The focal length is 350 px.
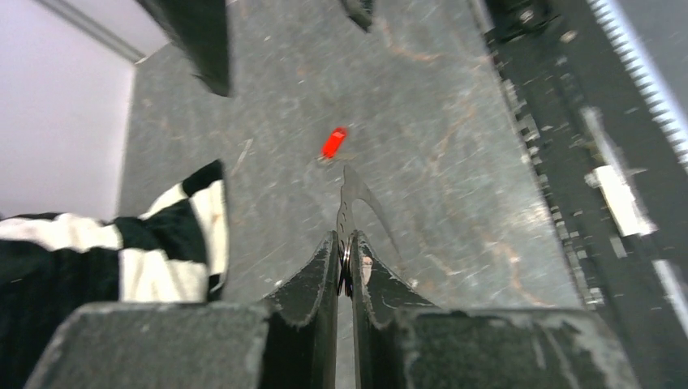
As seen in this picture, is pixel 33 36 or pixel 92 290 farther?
pixel 33 36

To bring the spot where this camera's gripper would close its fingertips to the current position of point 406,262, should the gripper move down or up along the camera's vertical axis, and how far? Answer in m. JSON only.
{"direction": "down", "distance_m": 0.057}

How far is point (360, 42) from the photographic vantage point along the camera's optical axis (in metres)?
0.53

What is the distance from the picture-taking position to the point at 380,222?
42.6 centimetres

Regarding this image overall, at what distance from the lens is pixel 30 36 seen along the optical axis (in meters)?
0.65

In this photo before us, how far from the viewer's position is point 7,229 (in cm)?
35.8

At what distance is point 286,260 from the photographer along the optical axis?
0.47 m

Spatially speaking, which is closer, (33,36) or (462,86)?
(462,86)

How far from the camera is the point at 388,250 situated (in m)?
0.41

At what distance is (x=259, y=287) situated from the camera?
47.5 centimetres

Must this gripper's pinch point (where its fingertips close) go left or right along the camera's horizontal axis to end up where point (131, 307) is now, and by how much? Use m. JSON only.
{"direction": "left", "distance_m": 0.020}

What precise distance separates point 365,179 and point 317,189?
7.1 centimetres

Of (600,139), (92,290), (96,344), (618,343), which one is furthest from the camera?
(92,290)

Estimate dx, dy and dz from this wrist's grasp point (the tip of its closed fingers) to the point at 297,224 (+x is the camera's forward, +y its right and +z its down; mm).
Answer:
(330, -69, 20)

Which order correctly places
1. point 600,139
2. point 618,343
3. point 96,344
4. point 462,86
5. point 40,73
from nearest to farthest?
point 96,344
point 618,343
point 600,139
point 462,86
point 40,73

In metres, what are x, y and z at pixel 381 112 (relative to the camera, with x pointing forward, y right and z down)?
(0.473, 0.043, -0.112)

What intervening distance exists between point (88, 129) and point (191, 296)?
1.620ft

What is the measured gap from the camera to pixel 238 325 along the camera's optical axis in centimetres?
3.3

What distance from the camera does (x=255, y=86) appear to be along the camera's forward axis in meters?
0.60

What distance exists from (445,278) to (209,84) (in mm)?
298

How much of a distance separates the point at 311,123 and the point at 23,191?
1.650 feet

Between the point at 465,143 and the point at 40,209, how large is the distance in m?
0.69

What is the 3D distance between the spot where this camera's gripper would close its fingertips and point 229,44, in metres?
0.13

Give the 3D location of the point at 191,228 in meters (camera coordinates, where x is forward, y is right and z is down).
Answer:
(0.513, -0.231, 0.049)

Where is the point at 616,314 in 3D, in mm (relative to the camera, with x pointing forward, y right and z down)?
(301, 231, 104)

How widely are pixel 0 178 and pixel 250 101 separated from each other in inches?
16.36

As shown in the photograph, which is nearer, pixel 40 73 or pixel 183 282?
pixel 183 282
